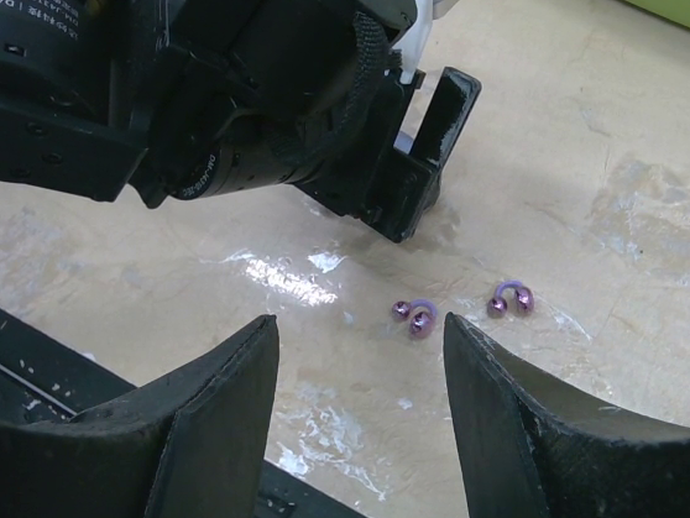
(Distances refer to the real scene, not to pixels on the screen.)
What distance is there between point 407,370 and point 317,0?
0.767ft

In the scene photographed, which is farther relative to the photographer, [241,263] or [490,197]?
[241,263]

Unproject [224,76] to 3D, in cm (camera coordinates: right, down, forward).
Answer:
(-3.9, -6.0, 16.0)

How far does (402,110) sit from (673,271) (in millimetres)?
209

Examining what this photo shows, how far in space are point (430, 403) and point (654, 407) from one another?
0.13 metres

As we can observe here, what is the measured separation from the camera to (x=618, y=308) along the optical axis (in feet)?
1.00

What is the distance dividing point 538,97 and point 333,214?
0.609 ft

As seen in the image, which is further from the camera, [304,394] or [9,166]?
[304,394]

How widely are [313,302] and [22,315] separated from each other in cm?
24.7

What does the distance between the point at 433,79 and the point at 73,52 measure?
310mm

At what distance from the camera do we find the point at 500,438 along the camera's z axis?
86mm

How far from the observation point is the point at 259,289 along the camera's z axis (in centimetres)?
36.6

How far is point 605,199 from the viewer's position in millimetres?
333

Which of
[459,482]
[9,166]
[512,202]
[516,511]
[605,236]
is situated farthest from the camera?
[512,202]

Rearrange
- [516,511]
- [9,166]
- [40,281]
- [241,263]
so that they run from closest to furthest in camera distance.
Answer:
[516,511] < [9,166] < [241,263] < [40,281]

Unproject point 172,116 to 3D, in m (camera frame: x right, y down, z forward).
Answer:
(-0.060, -0.049, 0.171)

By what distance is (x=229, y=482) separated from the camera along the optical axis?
9.7cm

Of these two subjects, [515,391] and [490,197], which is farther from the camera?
[490,197]

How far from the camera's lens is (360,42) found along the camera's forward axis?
0.16 m

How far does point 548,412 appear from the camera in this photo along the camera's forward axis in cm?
7.3

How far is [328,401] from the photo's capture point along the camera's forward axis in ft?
1.06

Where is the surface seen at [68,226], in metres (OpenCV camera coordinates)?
(-0.240, -0.028, 0.429)

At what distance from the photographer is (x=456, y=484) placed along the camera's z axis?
0.29m
